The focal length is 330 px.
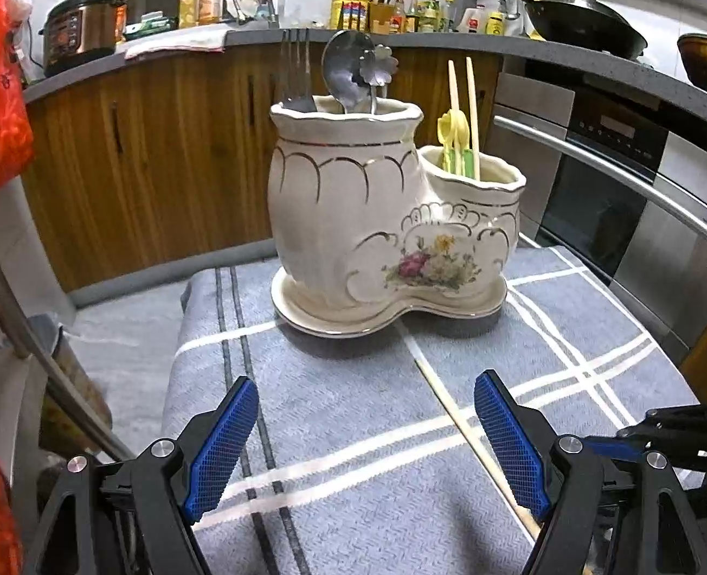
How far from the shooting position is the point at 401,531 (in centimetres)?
13.4

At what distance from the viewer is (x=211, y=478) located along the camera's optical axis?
72 mm

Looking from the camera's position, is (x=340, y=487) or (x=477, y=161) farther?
(x=477, y=161)

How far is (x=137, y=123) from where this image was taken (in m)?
0.710

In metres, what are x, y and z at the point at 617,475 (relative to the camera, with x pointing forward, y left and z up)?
(0.059, -0.072, -0.052)

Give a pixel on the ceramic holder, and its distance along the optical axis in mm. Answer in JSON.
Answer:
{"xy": [368, 227], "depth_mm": 171}

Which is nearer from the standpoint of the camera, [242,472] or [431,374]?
[242,472]

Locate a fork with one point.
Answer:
(295, 70)

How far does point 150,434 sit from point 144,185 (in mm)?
692

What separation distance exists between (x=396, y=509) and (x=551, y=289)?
262 mm

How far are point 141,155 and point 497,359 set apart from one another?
1.001m

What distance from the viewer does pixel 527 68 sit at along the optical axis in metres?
0.531

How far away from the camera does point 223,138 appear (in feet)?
2.825

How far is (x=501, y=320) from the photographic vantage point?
0.262 metres

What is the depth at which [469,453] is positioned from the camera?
0.169 metres

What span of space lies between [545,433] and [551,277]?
29.1 cm

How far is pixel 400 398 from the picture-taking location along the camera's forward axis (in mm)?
201

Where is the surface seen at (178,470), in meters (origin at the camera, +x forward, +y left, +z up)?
(0.067, 0.045, -0.046)

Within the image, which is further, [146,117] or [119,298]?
[119,298]
